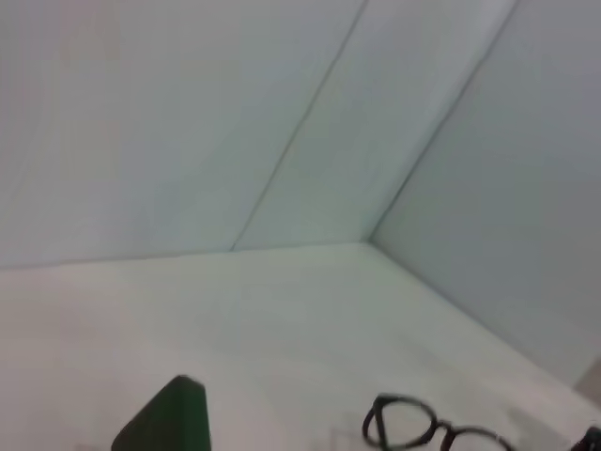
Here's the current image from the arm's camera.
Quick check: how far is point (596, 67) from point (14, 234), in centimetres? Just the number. 76.8
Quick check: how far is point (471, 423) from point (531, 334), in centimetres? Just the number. 30.7
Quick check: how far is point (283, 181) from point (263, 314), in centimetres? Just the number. 16.5
